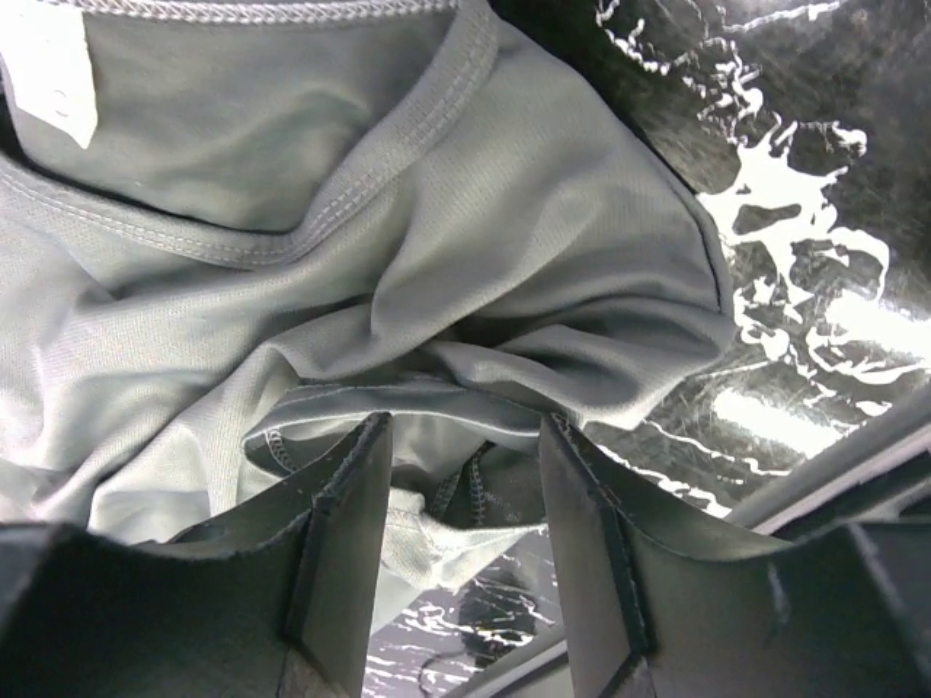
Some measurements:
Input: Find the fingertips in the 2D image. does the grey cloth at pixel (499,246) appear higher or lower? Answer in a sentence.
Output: The grey cloth at pixel (499,246) is higher in the 2D image.
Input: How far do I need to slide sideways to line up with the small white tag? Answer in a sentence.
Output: It's 101 mm left.
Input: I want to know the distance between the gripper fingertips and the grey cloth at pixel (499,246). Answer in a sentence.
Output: I'd put it at 55 mm.
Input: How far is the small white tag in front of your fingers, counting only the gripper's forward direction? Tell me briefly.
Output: Around 65 mm to go.
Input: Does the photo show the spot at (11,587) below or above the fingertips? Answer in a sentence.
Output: The spot at (11,587) appears below the fingertips in the photo.
